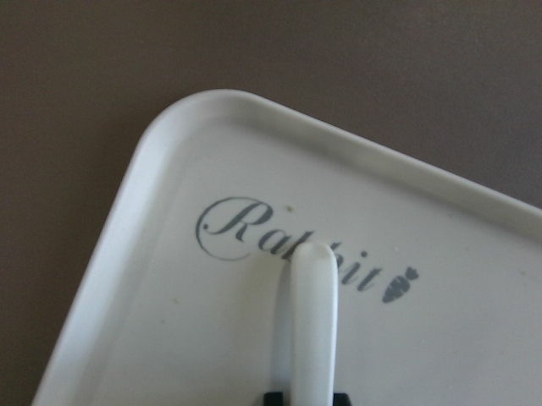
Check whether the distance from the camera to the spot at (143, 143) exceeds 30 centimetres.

no

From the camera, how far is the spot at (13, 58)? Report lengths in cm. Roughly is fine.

16

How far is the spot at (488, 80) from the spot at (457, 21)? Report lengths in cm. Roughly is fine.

3

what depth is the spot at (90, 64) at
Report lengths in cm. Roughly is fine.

16

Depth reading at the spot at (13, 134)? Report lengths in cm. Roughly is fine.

16

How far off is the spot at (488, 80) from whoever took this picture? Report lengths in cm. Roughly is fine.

15

